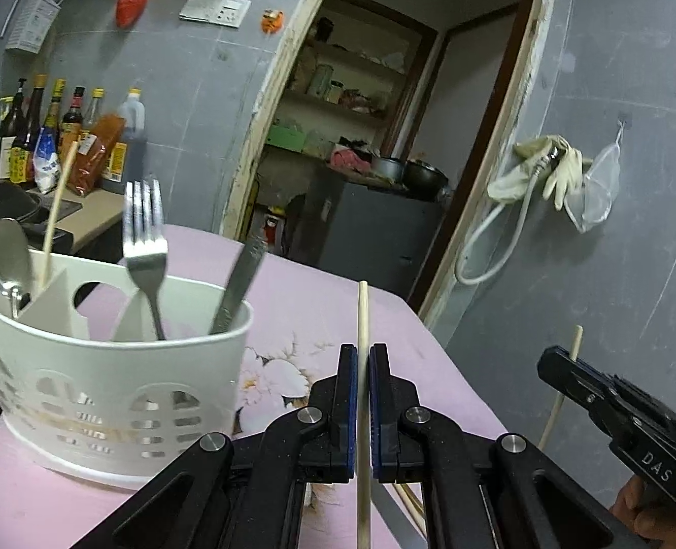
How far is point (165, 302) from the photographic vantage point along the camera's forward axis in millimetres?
162

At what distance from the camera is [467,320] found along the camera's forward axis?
103.0cm

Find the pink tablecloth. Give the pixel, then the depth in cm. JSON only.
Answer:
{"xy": [307, 308], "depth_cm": 42.2}

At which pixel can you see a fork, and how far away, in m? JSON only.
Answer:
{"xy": [144, 241], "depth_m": 0.150}

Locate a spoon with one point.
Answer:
(10, 256)

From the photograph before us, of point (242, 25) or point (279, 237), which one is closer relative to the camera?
point (242, 25)

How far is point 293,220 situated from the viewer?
5.724 ft

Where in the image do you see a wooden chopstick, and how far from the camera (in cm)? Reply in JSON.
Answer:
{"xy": [364, 308], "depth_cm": 14.3}

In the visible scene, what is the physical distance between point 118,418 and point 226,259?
367 mm

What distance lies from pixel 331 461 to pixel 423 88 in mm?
2155

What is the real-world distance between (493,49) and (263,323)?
1610 mm

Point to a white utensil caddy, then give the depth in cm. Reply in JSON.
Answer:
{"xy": [104, 374], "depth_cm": 9.7}

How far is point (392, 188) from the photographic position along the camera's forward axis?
1256mm

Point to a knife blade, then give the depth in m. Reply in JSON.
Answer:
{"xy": [398, 521], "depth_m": 0.175}

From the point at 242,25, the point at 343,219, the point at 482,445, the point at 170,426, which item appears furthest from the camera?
the point at 343,219

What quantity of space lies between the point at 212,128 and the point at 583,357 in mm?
1082

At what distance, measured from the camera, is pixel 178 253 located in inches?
16.51

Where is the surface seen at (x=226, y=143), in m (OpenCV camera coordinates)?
(-0.283, -0.326, 0.697)

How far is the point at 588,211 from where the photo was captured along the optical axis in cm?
56.6

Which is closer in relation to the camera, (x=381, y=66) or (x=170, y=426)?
(x=170, y=426)

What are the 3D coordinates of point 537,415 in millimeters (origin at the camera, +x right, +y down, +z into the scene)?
(534, 387, 656)

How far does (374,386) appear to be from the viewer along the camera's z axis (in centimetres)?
9.3

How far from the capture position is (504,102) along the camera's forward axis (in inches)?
31.98
